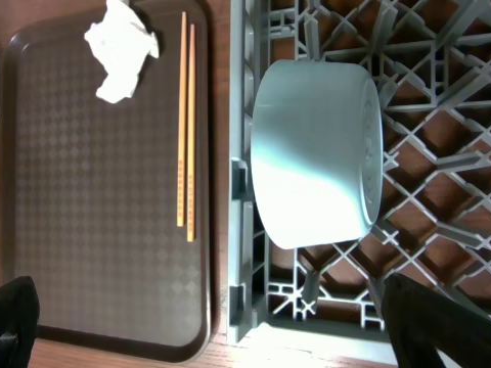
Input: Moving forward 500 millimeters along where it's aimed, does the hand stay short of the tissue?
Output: No.
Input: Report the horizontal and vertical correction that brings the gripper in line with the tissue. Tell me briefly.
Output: Roughly 110 millimeters left and 62 millimeters up.
